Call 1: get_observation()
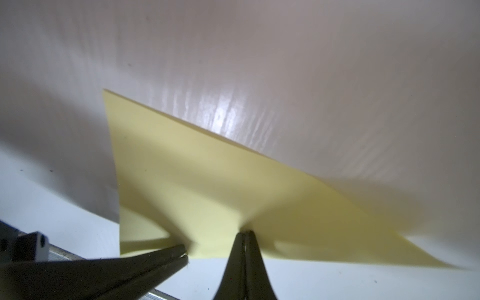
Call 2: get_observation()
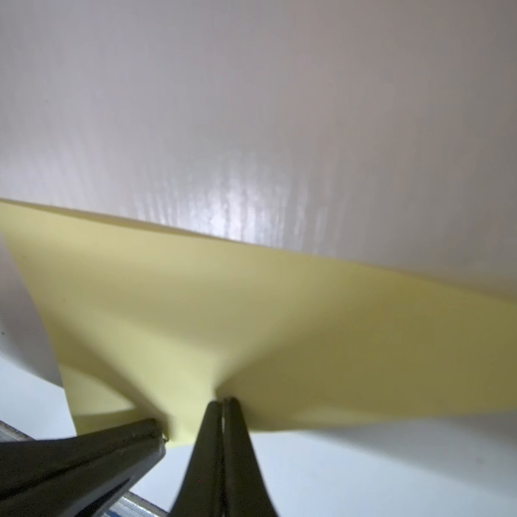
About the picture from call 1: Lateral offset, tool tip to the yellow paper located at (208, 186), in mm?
left 17 millimeters
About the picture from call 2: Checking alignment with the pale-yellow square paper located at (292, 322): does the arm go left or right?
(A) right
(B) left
(A) right
